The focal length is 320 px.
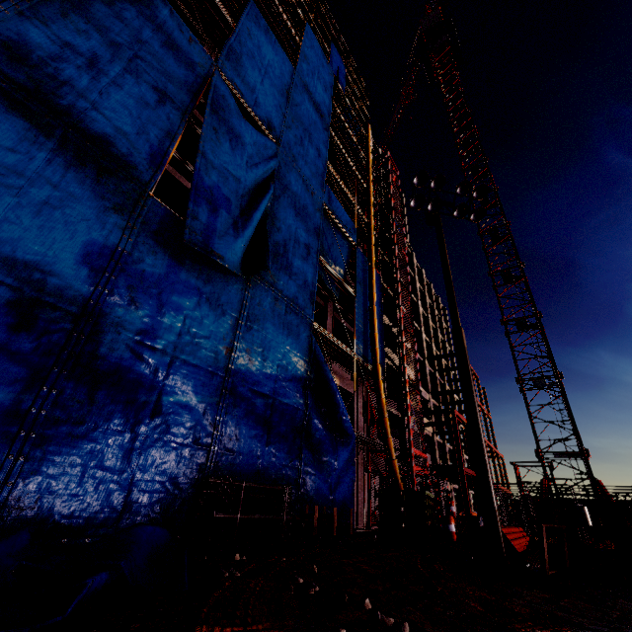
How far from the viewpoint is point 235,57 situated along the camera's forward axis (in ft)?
46.6

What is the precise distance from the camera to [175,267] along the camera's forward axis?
29.2 feet

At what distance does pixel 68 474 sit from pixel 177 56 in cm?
1308

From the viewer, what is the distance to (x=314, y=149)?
19.1 metres

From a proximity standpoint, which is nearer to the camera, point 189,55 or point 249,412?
point 249,412

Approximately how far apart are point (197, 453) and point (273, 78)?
18397 millimetres

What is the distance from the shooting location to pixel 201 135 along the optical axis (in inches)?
419

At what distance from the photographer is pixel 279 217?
14.1m

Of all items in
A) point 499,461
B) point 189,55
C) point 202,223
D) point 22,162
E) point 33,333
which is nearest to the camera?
point 33,333

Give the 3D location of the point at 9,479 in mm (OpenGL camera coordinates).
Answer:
(-5068, -2701, -5223)

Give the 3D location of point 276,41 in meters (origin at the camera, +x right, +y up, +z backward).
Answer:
(-2.31, 15.84, -18.27)

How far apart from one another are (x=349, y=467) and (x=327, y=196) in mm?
14835

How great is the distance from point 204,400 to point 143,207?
5.47m

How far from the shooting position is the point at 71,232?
6898 mm

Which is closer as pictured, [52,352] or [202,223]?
[52,352]

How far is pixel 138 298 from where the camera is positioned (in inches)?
307

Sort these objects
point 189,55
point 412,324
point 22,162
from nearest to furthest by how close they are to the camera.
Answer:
point 22,162
point 189,55
point 412,324

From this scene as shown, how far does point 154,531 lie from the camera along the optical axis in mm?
5637

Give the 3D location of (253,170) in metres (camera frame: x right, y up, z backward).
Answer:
(-2.51, 5.83, -12.64)

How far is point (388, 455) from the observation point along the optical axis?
15.0 metres

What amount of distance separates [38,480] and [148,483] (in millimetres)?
2036

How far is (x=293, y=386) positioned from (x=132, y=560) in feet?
27.7

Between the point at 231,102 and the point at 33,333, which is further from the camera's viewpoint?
the point at 231,102
